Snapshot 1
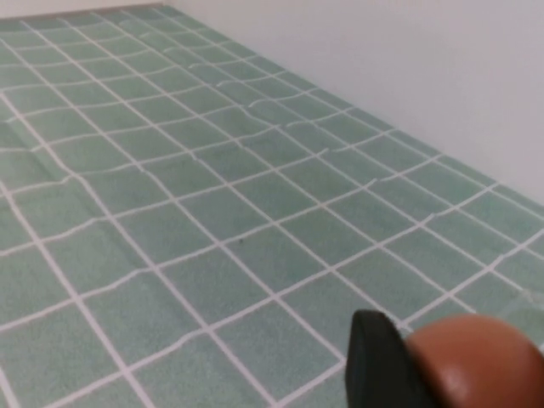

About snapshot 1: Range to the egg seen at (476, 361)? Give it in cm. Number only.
9.9
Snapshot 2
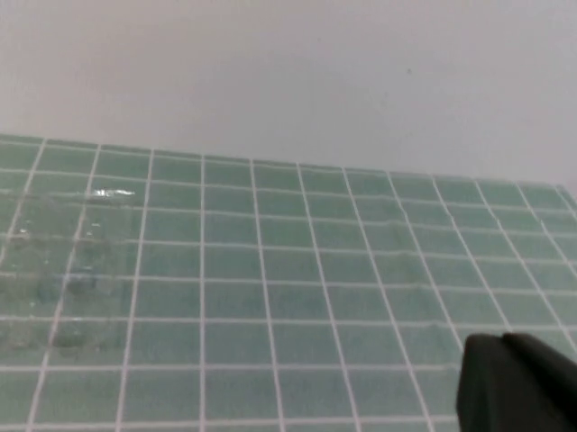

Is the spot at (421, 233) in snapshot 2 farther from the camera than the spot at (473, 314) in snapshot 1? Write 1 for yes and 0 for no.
1
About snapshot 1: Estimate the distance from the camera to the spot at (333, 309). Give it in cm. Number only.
24.6
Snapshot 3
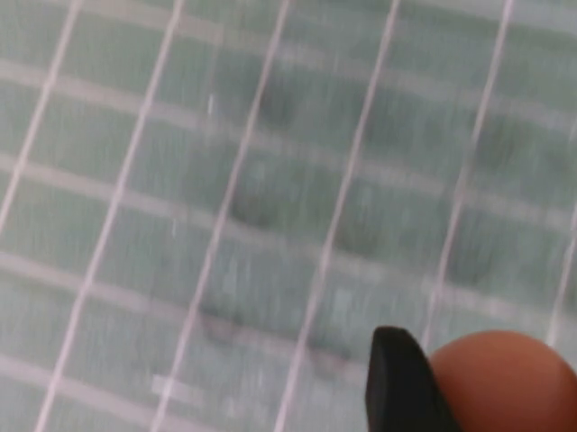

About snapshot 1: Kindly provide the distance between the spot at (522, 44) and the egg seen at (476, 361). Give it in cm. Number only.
29.6
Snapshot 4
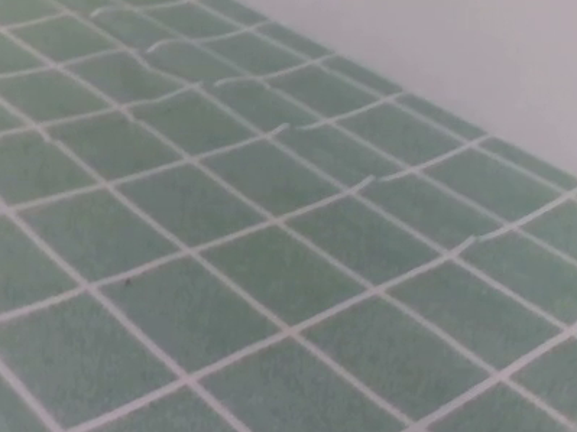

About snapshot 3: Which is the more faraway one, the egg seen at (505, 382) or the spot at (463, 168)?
spot at (463, 168)
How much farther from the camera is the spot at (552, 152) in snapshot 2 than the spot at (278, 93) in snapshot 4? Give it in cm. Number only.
16.9
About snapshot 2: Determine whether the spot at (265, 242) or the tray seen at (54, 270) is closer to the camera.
tray seen at (54, 270)
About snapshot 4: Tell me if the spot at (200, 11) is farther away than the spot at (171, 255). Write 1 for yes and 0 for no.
1
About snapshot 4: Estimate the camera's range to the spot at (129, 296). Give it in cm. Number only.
25.3
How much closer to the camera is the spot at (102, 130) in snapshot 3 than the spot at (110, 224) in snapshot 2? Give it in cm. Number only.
17.9
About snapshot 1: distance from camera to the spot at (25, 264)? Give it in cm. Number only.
24.4
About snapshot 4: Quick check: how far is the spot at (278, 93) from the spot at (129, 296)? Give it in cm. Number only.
16.6
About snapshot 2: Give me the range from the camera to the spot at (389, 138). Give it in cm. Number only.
52.8
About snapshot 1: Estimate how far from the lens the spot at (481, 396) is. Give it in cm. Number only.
9.5
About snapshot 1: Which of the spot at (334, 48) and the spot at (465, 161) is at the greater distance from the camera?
spot at (334, 48)
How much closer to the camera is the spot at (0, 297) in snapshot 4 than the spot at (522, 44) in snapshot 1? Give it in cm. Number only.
9.0
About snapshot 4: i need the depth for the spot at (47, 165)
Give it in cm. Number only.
30.6
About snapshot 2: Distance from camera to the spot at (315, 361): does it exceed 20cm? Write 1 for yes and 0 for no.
1
